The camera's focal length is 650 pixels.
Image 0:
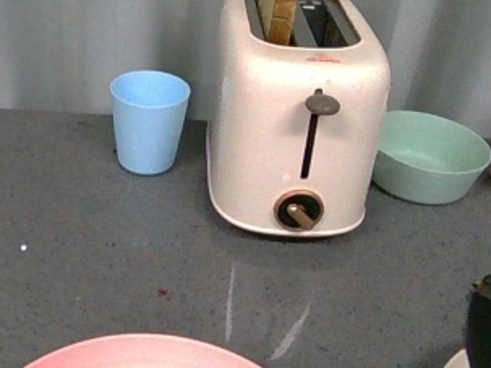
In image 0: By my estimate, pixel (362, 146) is 20 inches from the camera.
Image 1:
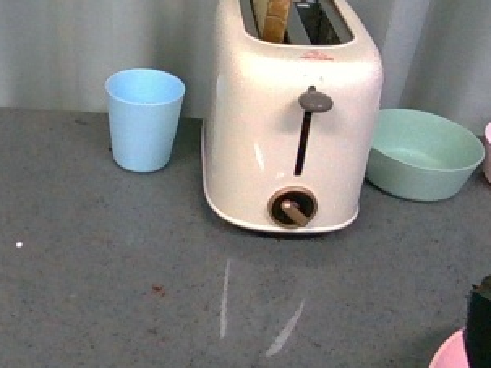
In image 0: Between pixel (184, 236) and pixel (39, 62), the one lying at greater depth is pixel (39, 62).
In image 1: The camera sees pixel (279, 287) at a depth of 20 inches.
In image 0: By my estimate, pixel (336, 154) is 20 inches from the camera.
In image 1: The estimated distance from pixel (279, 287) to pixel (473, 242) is 8 inches.
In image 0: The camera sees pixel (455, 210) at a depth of 26 inches.
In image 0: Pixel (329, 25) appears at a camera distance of 22 inches.
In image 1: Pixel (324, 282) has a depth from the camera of 21 inches.
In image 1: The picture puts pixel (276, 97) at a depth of 19 inches.
